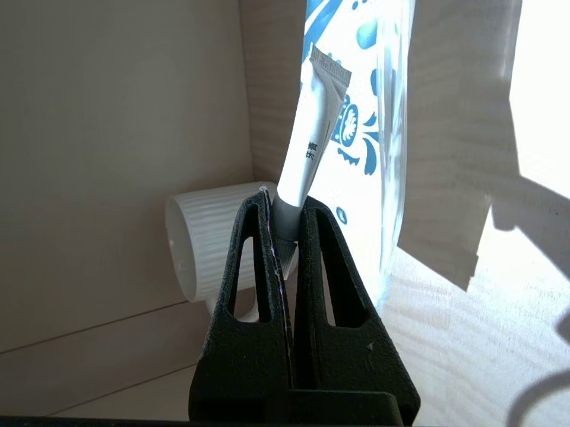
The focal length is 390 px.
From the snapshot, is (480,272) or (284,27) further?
(284,27)

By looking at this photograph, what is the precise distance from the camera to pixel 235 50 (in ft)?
1.24

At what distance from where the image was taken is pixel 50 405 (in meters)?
0.35

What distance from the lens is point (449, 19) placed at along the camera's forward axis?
19.5 centimetres

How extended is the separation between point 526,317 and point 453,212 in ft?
0.19

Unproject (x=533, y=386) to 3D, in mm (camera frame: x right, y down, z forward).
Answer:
(114, 80, 186)

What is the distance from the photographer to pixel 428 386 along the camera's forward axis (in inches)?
9.43

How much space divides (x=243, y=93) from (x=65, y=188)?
19.3 centimetres

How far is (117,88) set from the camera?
33.5 centimetres

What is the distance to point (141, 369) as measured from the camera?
394mm

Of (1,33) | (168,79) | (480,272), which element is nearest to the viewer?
(480,272)

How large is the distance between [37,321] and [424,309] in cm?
33.2

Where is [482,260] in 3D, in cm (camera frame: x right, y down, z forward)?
(9.7, 2.3, 19.8)

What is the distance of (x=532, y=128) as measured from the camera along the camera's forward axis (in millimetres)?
171

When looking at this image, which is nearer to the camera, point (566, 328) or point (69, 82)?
point (566, 328)

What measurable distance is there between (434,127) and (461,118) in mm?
16

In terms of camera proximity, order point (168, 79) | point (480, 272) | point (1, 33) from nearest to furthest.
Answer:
1. point (480, 272)
2. point (1, 33)
3. point (168, 79)

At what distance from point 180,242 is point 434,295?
0.744 feet

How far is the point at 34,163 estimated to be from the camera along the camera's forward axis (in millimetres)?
314

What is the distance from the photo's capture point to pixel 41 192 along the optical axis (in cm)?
32.1

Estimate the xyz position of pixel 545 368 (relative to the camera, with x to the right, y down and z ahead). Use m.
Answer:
(0.115, 0.069, 0.180)

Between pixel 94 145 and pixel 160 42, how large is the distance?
0.11 metres

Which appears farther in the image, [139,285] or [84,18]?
[139,285]
